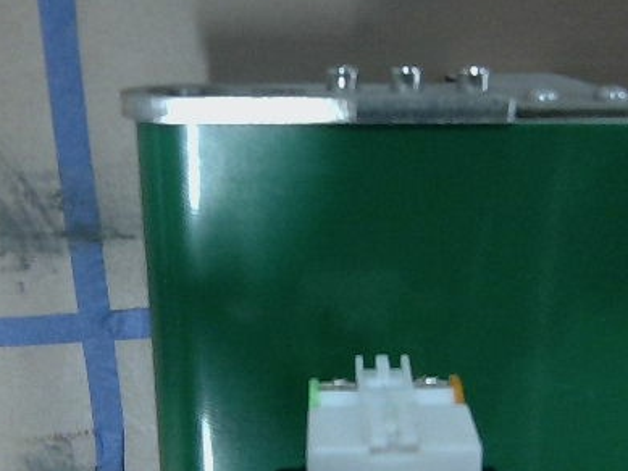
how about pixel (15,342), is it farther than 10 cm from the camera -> Yes.
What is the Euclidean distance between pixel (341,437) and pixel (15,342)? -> 14.9 cm.
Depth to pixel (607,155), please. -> 16.6 cm.
